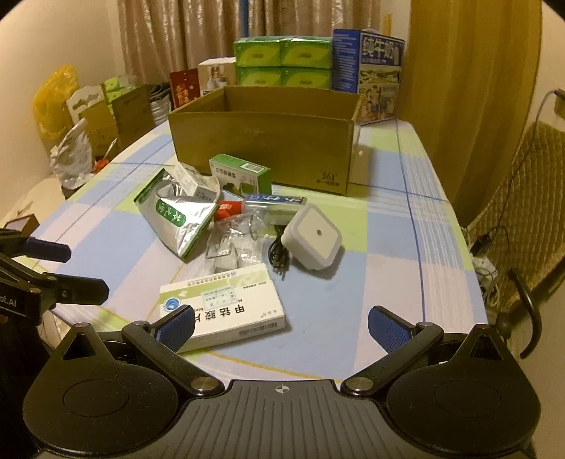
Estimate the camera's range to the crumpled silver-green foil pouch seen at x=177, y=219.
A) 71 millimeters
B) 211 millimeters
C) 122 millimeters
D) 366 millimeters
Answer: D) 366 millimeters
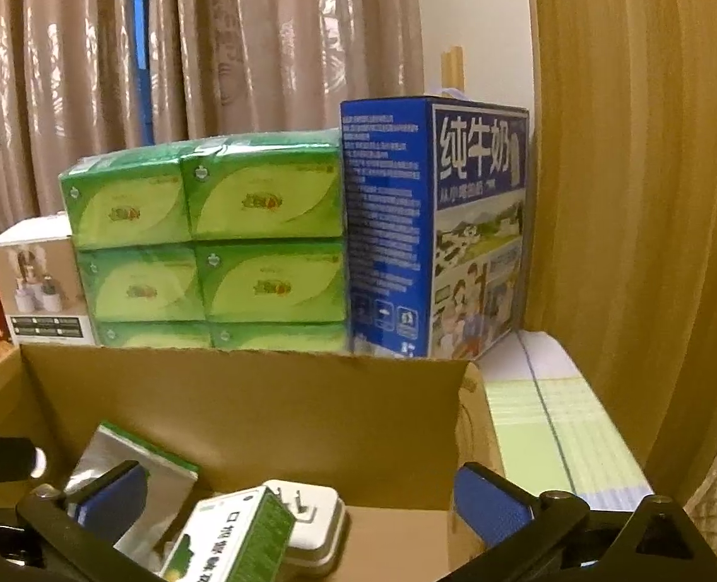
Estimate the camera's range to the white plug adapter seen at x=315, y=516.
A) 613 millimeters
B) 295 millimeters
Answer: B) 295 millimeters
